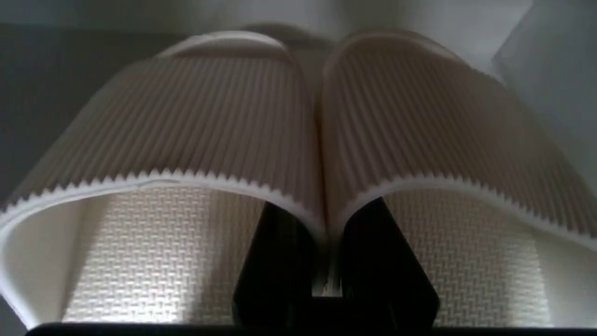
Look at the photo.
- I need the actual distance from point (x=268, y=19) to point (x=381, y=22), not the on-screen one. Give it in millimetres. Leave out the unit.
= 89
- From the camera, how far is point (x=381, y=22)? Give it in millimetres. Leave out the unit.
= 236
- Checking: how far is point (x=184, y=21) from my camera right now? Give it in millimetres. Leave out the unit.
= 245
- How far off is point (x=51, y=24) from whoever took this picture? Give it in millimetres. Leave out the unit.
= 248
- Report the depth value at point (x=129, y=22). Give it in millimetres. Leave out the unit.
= 246
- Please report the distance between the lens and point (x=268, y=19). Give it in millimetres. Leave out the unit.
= 240
